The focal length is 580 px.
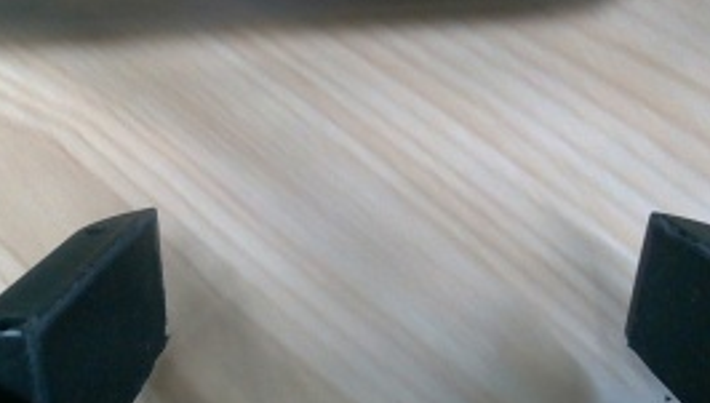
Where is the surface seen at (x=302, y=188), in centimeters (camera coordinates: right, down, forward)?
(-1.1, -0.3, 12.2)

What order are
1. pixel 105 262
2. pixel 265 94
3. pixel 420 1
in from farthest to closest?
1. pixel 420 1
2. pixel 265 94
3. pixel 105 262

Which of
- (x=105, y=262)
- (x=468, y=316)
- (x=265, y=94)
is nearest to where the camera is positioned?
(x=105, y=262)

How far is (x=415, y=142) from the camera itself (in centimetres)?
13.1

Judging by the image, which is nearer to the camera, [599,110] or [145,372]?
[145,372]

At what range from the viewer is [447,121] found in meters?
0.135

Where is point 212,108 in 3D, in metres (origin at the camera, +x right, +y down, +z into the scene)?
(-0.032, -0.021, 0.130)

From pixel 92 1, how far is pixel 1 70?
28 mm

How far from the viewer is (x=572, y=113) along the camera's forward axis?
140 mm

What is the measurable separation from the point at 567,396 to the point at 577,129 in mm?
63

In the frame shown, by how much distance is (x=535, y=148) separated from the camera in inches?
5.27

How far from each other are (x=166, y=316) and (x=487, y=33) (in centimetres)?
10.5

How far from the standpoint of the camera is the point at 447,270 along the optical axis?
11.6 cm

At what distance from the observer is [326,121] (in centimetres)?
13.2

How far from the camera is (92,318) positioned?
68 mm

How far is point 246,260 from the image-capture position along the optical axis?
0.113 metres

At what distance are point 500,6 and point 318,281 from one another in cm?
9.3

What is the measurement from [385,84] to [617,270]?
6.6cm

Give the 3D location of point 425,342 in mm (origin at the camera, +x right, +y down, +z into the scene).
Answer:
(13, 26, 108)

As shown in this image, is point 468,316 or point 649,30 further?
point 649,30

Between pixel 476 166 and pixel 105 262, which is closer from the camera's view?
pixel 105 262

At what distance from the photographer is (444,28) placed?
0.495ft

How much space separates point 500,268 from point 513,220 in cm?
1.2
